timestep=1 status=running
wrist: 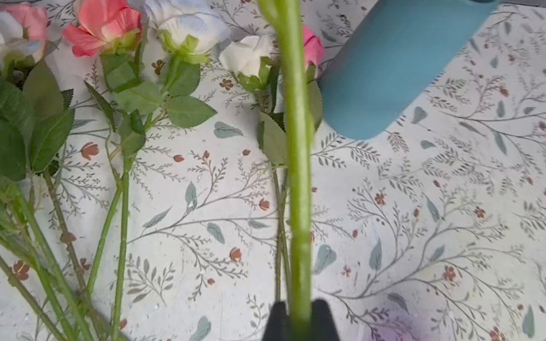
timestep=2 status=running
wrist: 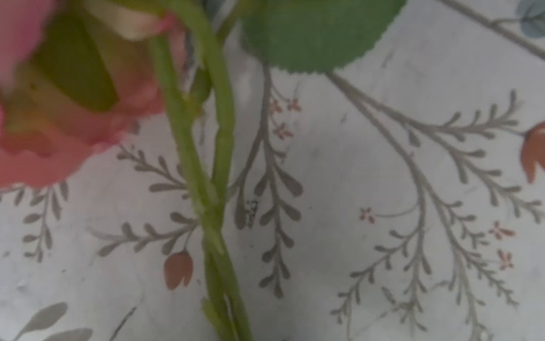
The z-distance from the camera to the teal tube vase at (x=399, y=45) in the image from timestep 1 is 30.5cm.
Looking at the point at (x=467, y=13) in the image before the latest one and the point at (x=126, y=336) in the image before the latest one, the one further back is the point at (x=126, y=336) in the image before the latest one.
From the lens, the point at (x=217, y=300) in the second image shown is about 8.8cm away.
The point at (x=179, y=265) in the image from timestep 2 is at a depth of 8.7cm.
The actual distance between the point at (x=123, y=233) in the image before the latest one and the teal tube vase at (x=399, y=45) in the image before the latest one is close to 28.4cm.
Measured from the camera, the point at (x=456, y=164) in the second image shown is 9.3cm away.
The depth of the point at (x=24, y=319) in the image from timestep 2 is 8.3cm.
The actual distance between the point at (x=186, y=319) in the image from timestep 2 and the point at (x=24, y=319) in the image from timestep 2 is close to 4.5cm.
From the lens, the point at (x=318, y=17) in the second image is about 8.6cm away.
